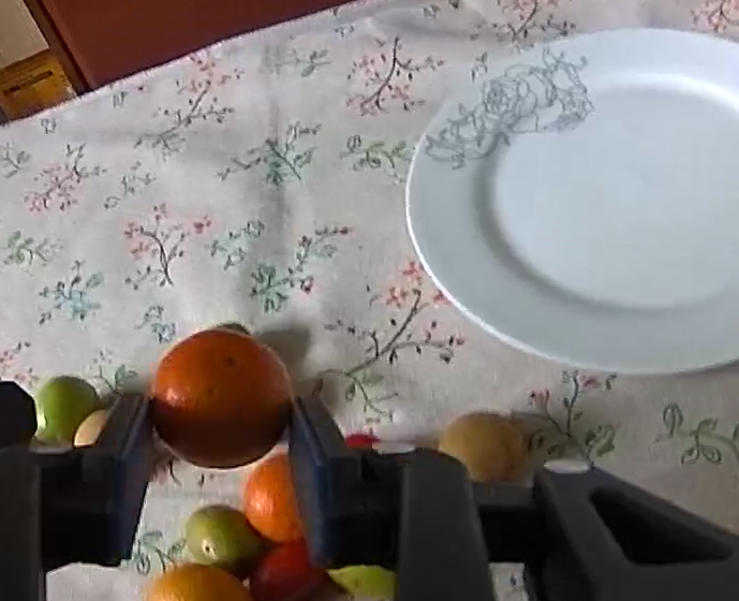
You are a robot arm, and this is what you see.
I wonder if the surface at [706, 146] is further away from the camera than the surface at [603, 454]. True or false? true
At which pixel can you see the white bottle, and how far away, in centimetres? I don't see the white bottle anywhere in the frame.
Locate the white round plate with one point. [640, 202]
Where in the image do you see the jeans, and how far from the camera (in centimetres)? I can't find the jeans in this picture.
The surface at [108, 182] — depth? 44.1 cm
